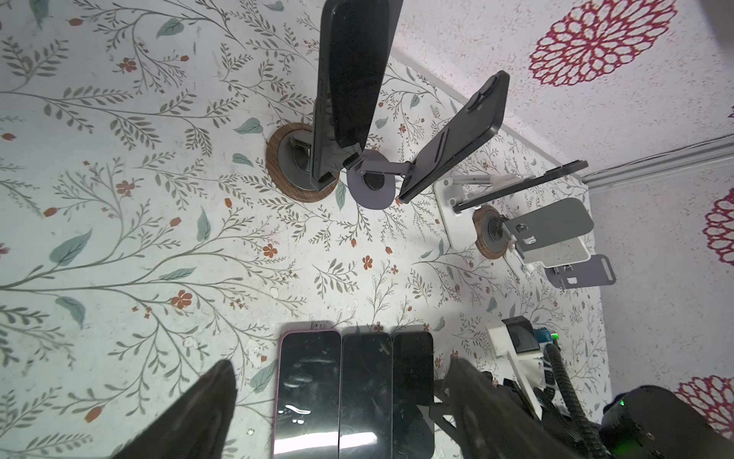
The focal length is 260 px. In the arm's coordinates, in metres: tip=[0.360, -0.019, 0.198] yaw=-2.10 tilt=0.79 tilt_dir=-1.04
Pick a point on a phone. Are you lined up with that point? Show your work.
Phone: at (309, 364)
Spot straight below the gripper: (257, 317)
Error right in the picture ~ 0.056 m
Error up in the picture ~ -0.047 m
Picture right, in the arm's axes = (cos(yaw), sin(yaw)) = (cos(-2.10), sin(-2.10)) = (-0.505, -0.863)
Picture up, in the arm's axes = (-sin(yaw), cos(yaw)) = (0.863, -0.505)
Move = error right * picture right + error up * picture up = 0.056 * (-0.505, -0.863) + (-0.047) * (0.863, -0.505) = (-0.069, -0.025) m
Target = tip + move = (0.360, -0.019) + (-0.069, -0.025) = (0.291, -0.044) m
Length of the move = sqrt((-0.069)**2 + (-0.025)**2) = 0.073 m
Lined up (within 0.02 m)? 0.073 >= 0.02, so no
